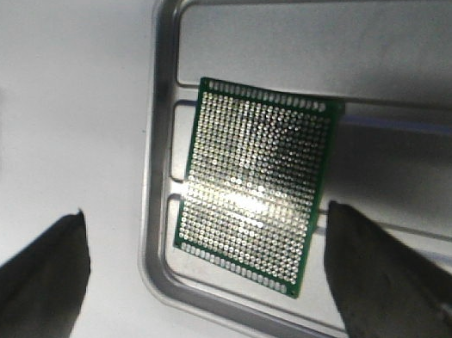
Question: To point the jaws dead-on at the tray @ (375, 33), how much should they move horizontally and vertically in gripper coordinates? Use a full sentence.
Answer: The sideways and vertical offset from the gripper's axis to the tray @ (375, 33) is 5.9 centimetres to the right and 4.8 centimetres up.

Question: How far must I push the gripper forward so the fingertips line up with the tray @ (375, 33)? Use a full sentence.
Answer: For the fingertips to be even with the tray @ (375, 33), the arm must advance 5.5 centimetres.

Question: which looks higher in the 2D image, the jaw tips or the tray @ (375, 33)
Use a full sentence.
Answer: The tray @ (375, 33) is higher in the 2D image.

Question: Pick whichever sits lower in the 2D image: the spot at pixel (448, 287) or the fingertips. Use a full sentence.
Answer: The spot at pixel (448, 287) is lower in the 2D image.

